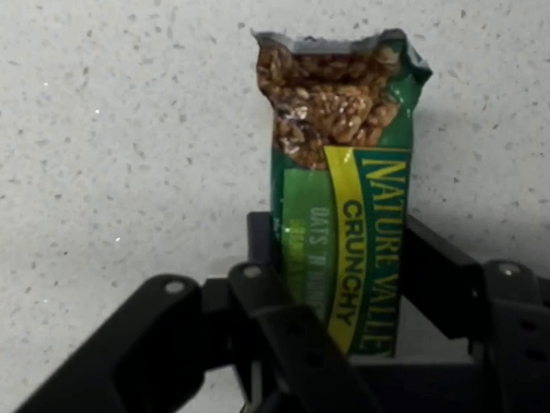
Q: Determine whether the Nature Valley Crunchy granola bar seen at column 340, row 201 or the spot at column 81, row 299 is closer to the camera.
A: Nature Valley Crunchy granola bar seen at column 340, row 201
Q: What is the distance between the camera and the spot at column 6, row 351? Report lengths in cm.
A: 22
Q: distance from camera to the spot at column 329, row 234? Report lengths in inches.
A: 6
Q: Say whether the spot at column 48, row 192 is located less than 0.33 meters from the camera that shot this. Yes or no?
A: yes
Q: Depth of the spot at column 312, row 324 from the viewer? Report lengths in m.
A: 0.10
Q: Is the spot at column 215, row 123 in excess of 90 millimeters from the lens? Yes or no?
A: yes
